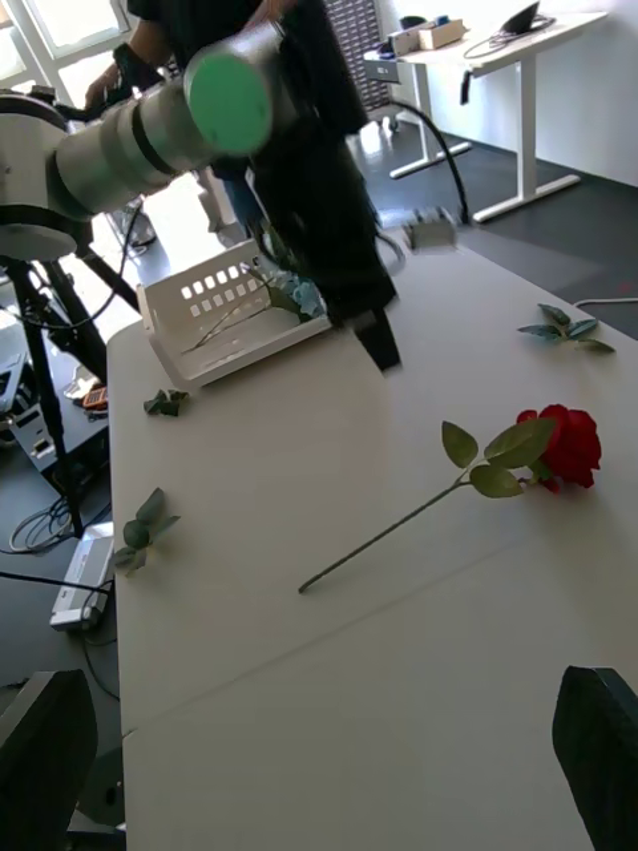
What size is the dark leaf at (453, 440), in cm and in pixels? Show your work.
True size ≈ 4.7 cm
Endpoints: (441, 428), (472, 459)
Size in the image = √((472 − 441)² + (459 − 428)²) = 44 px
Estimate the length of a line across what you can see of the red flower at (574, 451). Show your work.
True size ≈ 8.6 cm
Endpoints: (547, 407), (593, 482)
Size in the image = √((593 − 547)² + (482 − 407)²) = 88 px
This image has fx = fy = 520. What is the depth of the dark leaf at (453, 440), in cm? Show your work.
Depth = focal length × true size ÷ size in the image = 520 × 4.7 ÷ 44 = 55.5 cm
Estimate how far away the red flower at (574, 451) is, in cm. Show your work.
Depth = focal length × true size ÷ size in the image = 520 × 8.6 ÷ 88 = 50.8 cm
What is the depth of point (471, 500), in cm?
56.7
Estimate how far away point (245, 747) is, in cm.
44.6
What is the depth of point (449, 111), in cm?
355.9
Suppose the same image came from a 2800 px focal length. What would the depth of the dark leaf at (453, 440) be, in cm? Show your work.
Depth = focal length × true size ÷ size in the image = 2800 × 4.7 ÷ 44 = 299.1 cm
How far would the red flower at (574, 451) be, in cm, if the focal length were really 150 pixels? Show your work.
Depth = focal length × true size ÷ size in the image = 150 × 8.6 ÷ 88 = 14.7 cm
